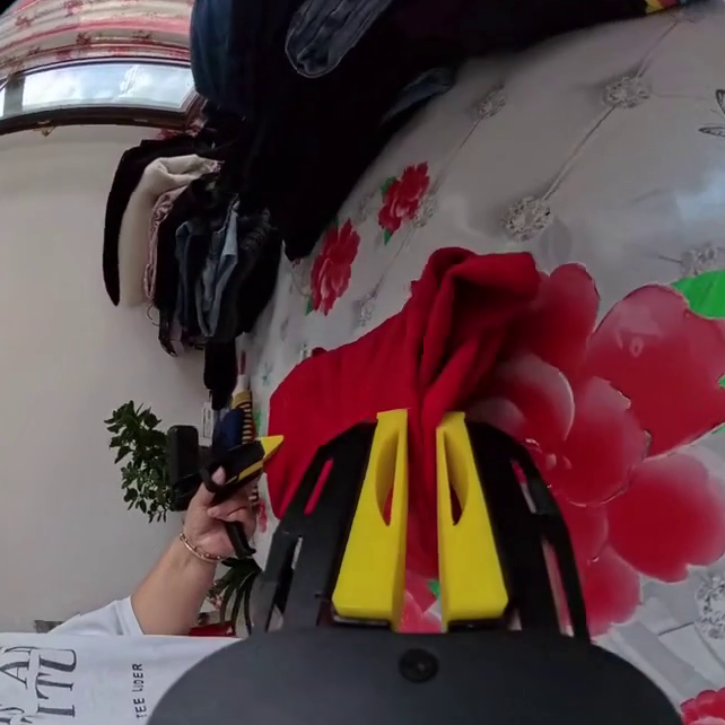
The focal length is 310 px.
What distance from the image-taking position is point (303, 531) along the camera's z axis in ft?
0.23

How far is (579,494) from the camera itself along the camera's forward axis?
4.59 inches

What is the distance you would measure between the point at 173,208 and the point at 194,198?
49 mm

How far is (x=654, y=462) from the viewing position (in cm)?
9.0

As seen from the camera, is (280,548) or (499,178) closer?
(280,548)

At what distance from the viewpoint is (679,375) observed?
0.09 m

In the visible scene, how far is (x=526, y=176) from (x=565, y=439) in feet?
0.54

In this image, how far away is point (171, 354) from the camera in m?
1.33

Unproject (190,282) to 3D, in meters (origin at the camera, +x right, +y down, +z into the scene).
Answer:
(-0.367, -0.177, 0.627)

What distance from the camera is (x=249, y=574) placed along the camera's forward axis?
3.897ft

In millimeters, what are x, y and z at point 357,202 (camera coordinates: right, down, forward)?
(-11, -201, 380)

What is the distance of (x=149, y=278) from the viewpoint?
0.62 metres

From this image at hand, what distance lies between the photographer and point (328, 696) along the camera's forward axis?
0.03 m

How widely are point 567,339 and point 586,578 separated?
0.395ft

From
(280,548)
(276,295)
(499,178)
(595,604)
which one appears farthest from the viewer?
(276,295)

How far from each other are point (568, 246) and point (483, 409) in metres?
0.10

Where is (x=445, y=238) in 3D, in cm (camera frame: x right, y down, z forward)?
(6.0, -9.6, 23.0)

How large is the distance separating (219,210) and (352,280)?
0.40 m

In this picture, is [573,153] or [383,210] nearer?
[573,153]

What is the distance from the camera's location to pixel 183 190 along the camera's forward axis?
0.54 meters

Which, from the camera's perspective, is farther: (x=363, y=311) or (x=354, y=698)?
(x=363, y=311)

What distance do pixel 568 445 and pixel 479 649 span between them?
0.12m

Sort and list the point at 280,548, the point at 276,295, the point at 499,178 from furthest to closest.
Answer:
the point at 276,295
the point at 499,178
the point at 280,548
